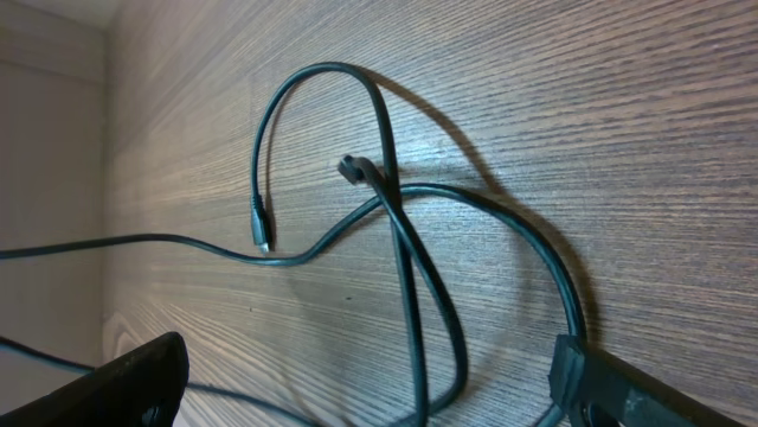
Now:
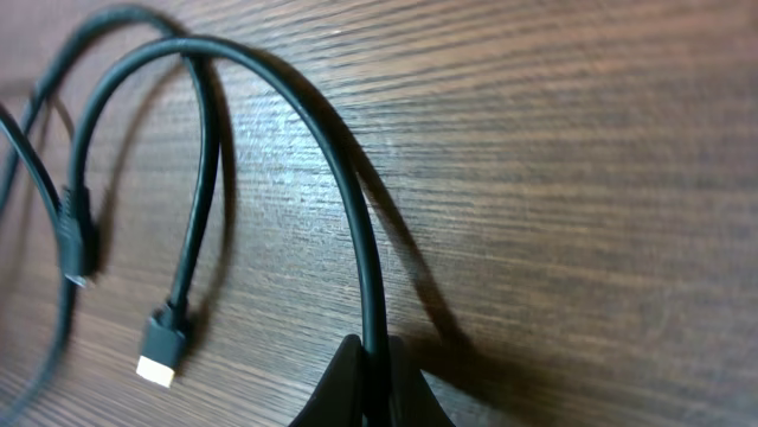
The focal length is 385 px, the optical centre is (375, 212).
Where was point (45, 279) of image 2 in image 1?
[372, 293]
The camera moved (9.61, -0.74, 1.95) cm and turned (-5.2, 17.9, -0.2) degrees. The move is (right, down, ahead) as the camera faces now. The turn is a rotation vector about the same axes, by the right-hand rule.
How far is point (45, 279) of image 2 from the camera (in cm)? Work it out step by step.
Same point in image 1: (372, 293)
Lens distortion: small
Corrected for the turn = (372, 293) rotated by (5.2, -17.9, 0.2) degrees = (248, 260)
Parallax in x = 248 - 45 = 203 px
Pixels from centre = 248 - 375 = -127 px
Depth = (focal length * move right - pixels from centre * move ahead) / parallax = (385 * 9.61 - (-127) * 1.95) / 203 = (3699.85 - (-247.65)) / 203 = 3947.5 / 203 = 19.4 cm
